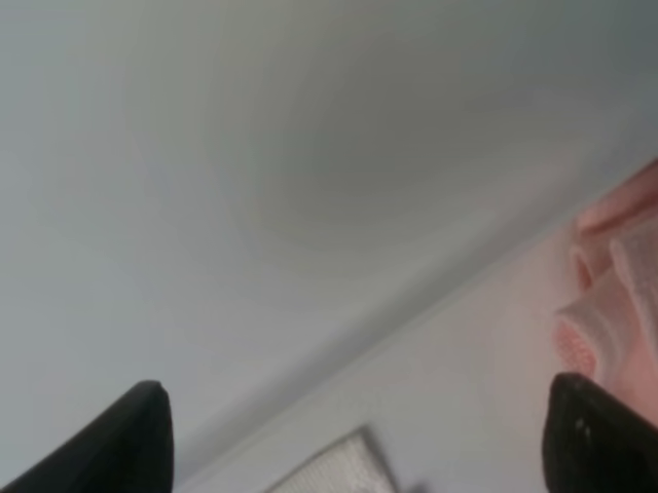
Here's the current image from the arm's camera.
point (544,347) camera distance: 198mm
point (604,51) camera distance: 188mm
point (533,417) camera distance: 201mm
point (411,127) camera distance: 178mm
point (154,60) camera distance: 160mm
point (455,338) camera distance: 190mm
